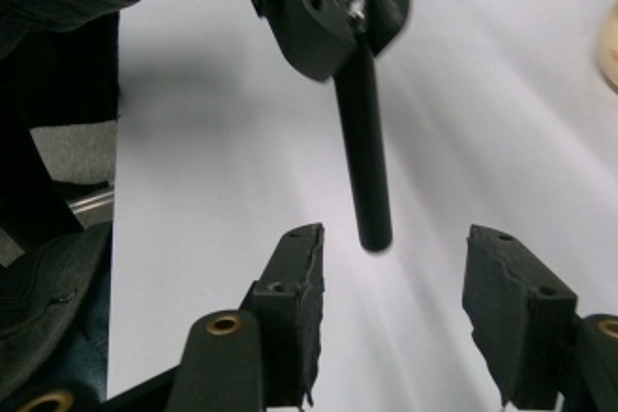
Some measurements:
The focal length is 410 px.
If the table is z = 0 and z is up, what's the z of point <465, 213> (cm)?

0 cm.

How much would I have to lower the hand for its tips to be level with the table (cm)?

7 cm.

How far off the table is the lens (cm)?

16 cm.

